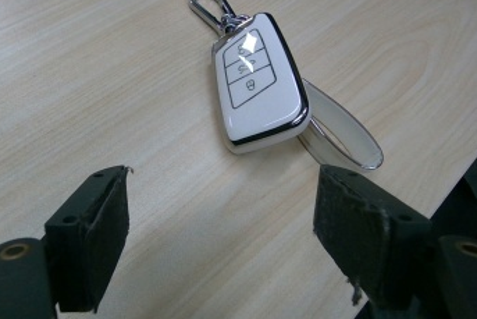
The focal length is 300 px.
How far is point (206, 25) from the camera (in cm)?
18.2
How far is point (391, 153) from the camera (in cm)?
15.6
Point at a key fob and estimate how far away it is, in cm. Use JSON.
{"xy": [263, 98], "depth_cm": 13.4}
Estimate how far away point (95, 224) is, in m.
0.07
